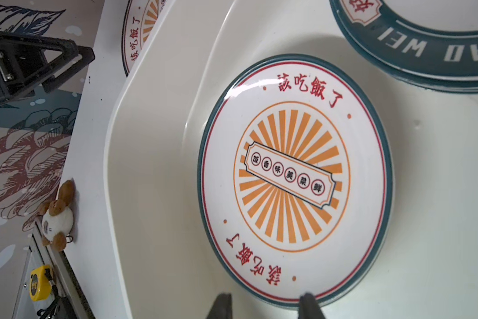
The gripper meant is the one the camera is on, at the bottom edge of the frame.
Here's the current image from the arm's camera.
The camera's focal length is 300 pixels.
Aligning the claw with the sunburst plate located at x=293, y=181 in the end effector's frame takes 2.6 cm to the right and 4.9 cm down.
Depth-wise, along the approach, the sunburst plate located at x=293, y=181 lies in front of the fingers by 13.7 cm.
